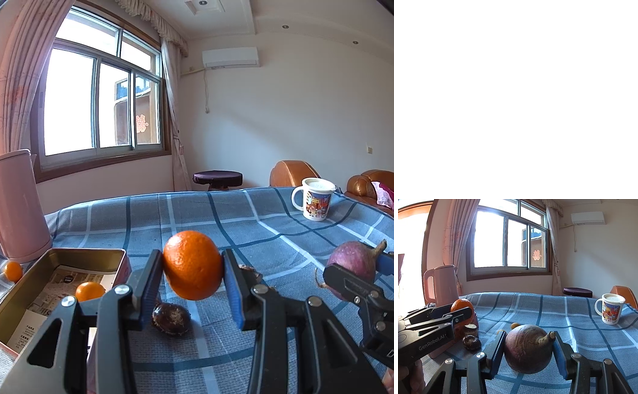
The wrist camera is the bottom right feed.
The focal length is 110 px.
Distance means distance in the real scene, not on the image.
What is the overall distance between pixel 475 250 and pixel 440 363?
141.4 centimetres

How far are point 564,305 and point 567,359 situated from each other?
1.296 feet

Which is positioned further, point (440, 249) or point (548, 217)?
point (548, 217)

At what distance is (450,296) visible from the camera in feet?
1.559

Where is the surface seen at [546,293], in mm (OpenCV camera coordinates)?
(615, -72, 2354)

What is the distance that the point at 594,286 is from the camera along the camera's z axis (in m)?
2.009

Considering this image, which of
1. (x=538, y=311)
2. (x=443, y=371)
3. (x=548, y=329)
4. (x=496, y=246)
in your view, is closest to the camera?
(x=443, y=371)

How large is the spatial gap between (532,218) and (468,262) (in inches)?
66.75

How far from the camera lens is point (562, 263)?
245.4 centimetres

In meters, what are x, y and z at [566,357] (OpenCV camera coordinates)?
(0.035, 0.044, 0.066)

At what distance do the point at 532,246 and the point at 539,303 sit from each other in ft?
6.190

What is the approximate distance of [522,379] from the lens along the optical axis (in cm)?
14.8

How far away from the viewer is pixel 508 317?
15.74 inches

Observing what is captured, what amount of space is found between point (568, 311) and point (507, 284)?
1294mm

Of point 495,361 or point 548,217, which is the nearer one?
point 495,361

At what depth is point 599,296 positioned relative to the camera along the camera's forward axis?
1.943 m

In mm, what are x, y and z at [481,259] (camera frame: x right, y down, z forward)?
(-498, -506, 1393)

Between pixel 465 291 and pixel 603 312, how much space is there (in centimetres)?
130.5

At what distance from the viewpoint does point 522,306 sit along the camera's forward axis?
1.546ft

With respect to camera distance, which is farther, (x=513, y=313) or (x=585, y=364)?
(x=513, y=313)

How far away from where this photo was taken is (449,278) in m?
0.463

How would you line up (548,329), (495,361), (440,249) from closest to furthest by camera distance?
(495,361)
(548,329)
(440,249)

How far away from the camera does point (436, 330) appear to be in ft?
0.279
